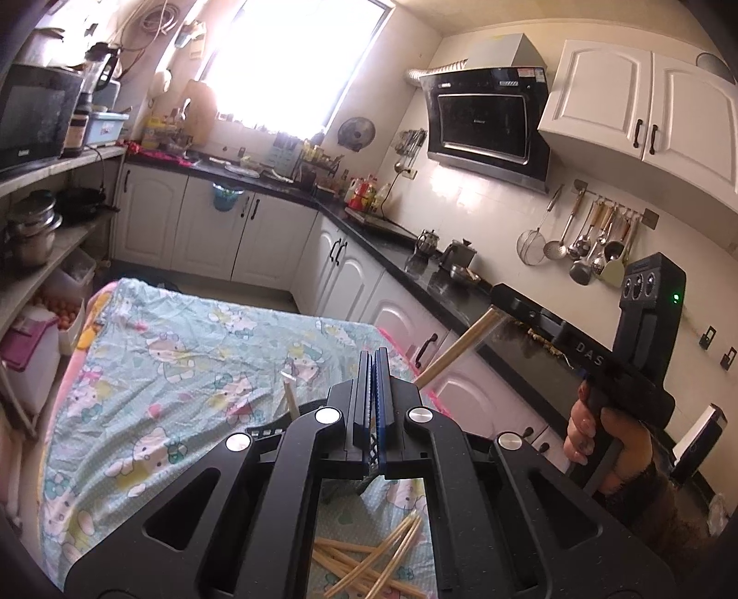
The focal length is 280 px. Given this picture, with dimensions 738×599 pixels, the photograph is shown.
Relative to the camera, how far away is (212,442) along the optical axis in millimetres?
319

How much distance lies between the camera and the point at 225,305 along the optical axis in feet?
2.053

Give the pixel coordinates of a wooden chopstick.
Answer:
(455, 349)

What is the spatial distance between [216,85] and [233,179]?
955mm

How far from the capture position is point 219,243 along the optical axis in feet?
4.817

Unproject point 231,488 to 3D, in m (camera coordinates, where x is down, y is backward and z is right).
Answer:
(0.045, -0.049, -0.032)

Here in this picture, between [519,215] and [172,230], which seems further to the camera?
[172,230]

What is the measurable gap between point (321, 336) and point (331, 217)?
0.957 meters

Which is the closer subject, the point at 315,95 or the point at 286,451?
the point at 286,451

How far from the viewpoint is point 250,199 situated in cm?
142.4

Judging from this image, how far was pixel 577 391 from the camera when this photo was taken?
24.35 inches

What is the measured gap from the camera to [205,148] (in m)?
1.563

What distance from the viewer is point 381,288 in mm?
1056

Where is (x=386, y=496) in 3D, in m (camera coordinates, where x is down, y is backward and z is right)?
(0.312, -0.357, 0.027)

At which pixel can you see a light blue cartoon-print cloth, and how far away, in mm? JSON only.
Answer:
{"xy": [184, 360], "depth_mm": 422}

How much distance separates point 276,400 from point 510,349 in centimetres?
58.5

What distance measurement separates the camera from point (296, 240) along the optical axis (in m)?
1.683

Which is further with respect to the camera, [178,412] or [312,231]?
[312,231]

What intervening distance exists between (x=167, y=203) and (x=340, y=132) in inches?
53.03
